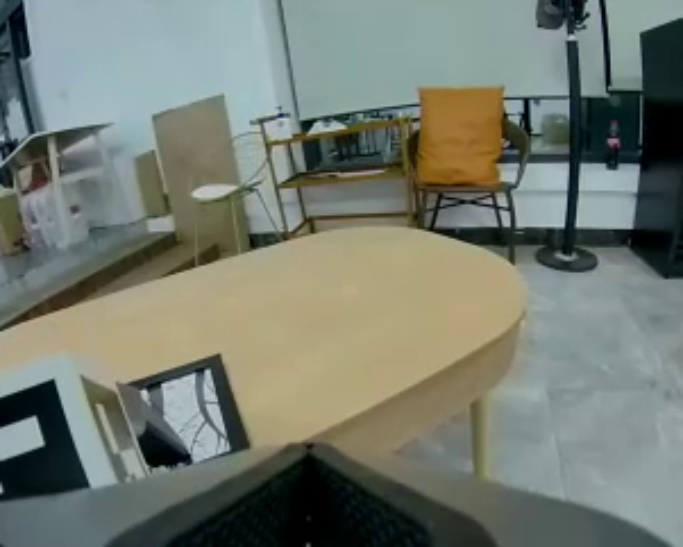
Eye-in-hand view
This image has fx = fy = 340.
| camera depth of the orange chair seen at [464, 150] (meters) | 1.46 |
| the point at [103, 14] to the point at [277, 78] dist (meters) | 1.56 |
| the orange chair seen at [464, 150]–the point at [579, 207] distance (meters) | 0.71 |
